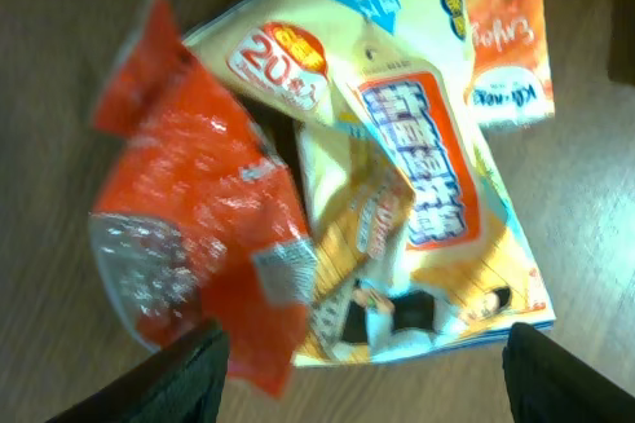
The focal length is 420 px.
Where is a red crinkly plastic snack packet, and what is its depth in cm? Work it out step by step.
Position in the image: (202, 243)
Edge pixels: (91, 232), (286, 167)
Apparent size = √((286 − 91)² + (232 − 167)²) = 206 px
Actual size ≈ 7.6 cm
Distance = focal length × actual size ÷ apparent size = 420 × 7.6 ÷ 206 = 15.5 cm
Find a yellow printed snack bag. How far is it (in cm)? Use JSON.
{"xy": [345, 47], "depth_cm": 17.5}
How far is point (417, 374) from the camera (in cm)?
22.5
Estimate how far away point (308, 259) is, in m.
0.177
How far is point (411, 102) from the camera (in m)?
0.178
